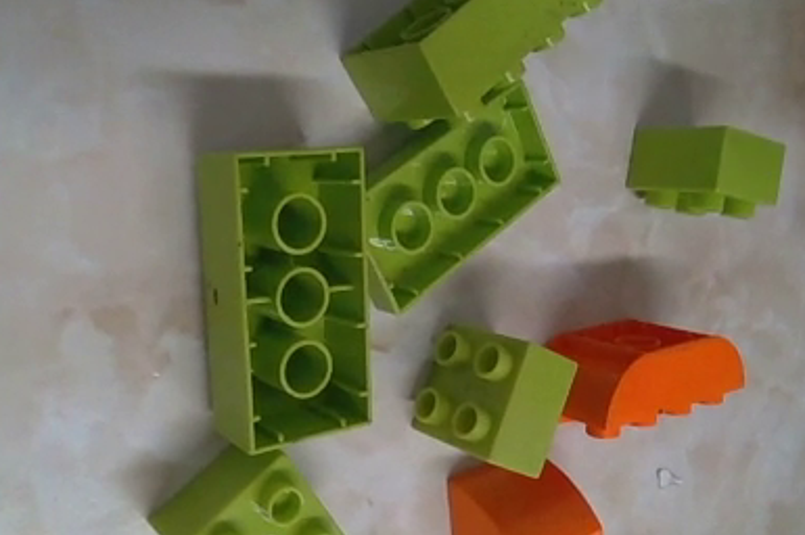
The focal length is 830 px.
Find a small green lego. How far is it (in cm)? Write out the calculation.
Pixel: (716, 168)
Edge pixels: (631, 164), (781, 176)
Size in pixels = sqrt((781 - 631)^2 + (176 - 164)^2) = 150 px
Physical size: about 4.3 cm
Depth = focal length * physical size / size in pixels = 830 * 4.3 / 150 = 23.8 cm
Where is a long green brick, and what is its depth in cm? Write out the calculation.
Pixel: (283, 214)
Edge pixels: (280, 154), (292, 442)
Size in pixels = sqrt((292 - 280)^2 + (442 - 154)^2) = 288 px
Physical size: about 6.3 cm
Depth = focal length * physical size / size in pixels = 830 * 6.3 / 288 = 18.2 cm
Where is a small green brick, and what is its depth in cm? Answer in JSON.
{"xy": [249, 527], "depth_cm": 18.1}
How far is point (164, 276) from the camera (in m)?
0.18
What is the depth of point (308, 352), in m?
0.18
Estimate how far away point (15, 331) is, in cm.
16.9
